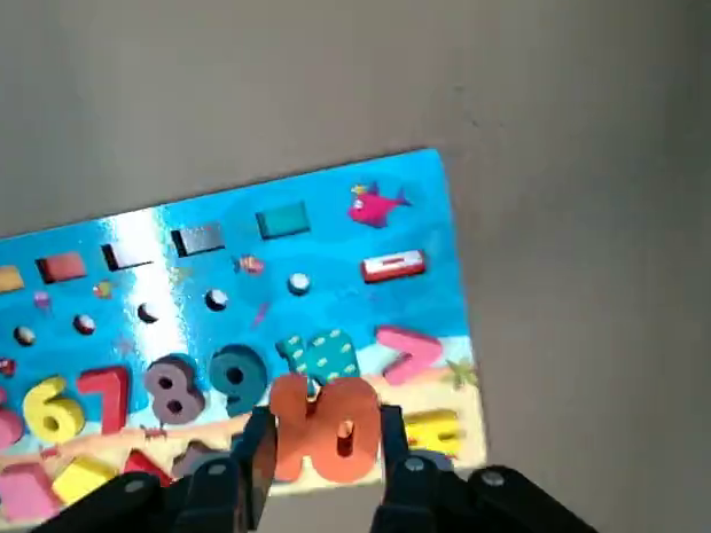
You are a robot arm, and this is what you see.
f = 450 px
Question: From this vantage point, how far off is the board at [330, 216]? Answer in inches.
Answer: about 9.2 inches

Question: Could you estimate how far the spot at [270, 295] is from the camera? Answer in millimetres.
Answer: about 247 millimetres

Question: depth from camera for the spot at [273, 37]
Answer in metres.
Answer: about 0.214 metres

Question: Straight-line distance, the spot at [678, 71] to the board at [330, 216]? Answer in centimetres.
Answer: about 17.8 centimetres

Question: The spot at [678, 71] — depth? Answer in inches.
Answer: about 8.1 inches

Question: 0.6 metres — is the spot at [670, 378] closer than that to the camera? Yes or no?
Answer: yes

